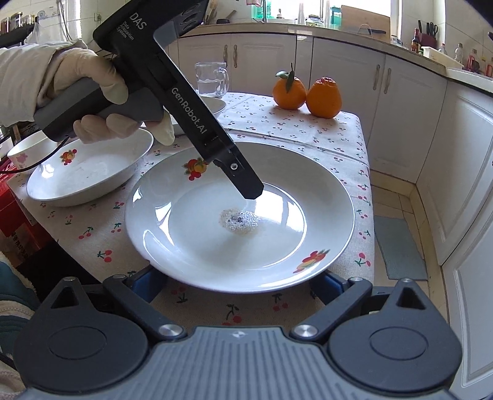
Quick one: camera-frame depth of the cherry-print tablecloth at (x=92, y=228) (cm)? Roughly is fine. 18 cm or so.
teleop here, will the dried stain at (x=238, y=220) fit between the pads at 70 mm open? Yes.
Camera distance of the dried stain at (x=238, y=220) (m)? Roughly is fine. 0.19 m or so.
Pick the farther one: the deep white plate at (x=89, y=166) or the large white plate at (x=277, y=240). The deep white plate is the farther one.
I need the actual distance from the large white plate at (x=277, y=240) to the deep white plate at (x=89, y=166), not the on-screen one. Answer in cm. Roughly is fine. Around 27 cm.
